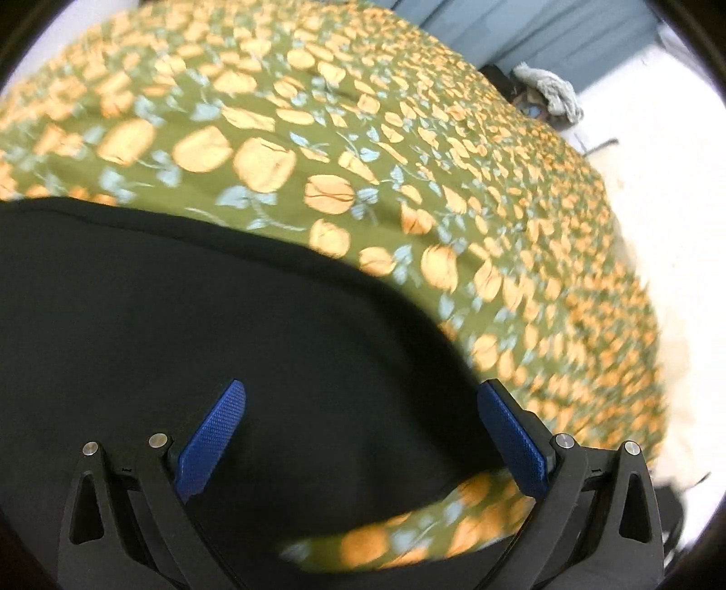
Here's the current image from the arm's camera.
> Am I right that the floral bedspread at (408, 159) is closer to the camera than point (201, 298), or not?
No.
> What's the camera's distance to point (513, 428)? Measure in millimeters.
73 mm.
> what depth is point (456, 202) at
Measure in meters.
0.347 m.
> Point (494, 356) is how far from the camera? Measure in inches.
11.6 in.
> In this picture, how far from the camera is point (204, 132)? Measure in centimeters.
17.3 cm.
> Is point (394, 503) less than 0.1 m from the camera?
No.
